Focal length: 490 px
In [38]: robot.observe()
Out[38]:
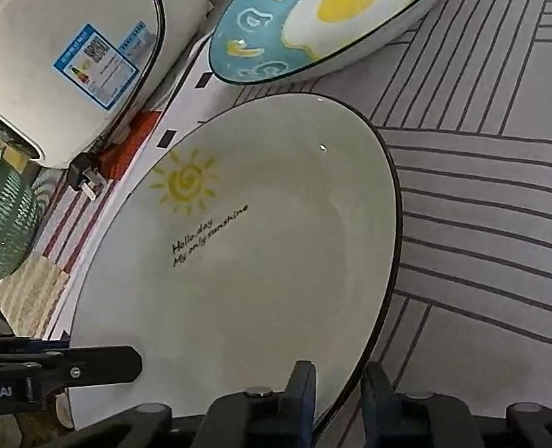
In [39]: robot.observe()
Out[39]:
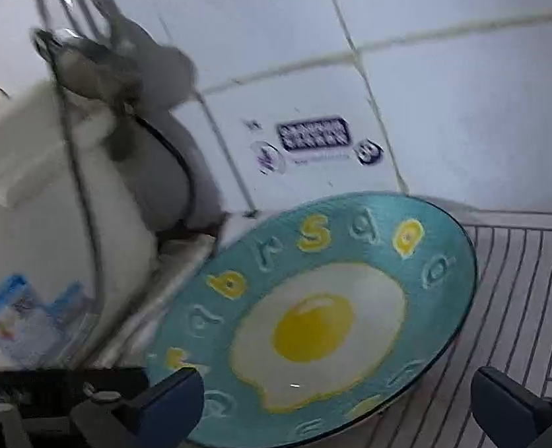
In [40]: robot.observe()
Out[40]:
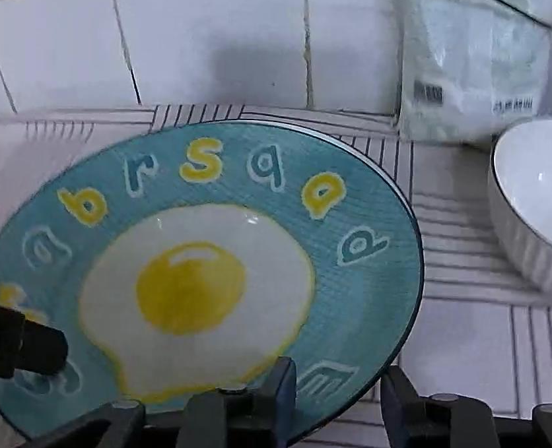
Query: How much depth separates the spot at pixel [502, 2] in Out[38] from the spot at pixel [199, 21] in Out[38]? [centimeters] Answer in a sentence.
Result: Measured from the camera, the spot at pixel [199, 21] in Out[38] sits behind the spot at pixel [502, 2] in Out[38] by 22.4 cm.
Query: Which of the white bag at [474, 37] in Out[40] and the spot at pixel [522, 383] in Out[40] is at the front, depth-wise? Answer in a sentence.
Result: From the camera's viewpoint, the closer of the white bag at [474, 37] in Out[40] and the spot at pixel [522, 383] in Out[40] is the spot at pixel [522, 383] in Out[40].
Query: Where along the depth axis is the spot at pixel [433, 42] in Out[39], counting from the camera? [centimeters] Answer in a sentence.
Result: Seen from the camera, the spot at pixel [433, 42] in Out[39] lies at a depth of 27.6 cm.
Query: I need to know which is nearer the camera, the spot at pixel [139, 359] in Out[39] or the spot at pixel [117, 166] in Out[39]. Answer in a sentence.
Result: Weighing the spot at pixel [139, 359] in Out[39] against the spot at pixel [117, 166] in Out[39] for camera distance, the nearer is the spot at pixel [139, 359] in Out[39].
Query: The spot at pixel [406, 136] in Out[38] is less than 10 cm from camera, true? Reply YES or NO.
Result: NO
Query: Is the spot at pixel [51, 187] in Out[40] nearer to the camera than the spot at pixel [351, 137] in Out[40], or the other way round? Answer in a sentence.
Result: Of the spot at pixel [351, 137] in Out[40] and the spot at pixel [51, 187] in Out[40], the shallower in depth is the spot at pixel [51, 187] in Out[40].
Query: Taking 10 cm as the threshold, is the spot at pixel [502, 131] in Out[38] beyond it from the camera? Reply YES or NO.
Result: YES
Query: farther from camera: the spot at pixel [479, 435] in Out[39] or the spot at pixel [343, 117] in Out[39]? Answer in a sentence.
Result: As for the spot at pixel [479, 435] in Out[39] and the spot at pixel [343, 117] in Out[39], the farther away is the spot at pixel [343, 117] in Out[39].
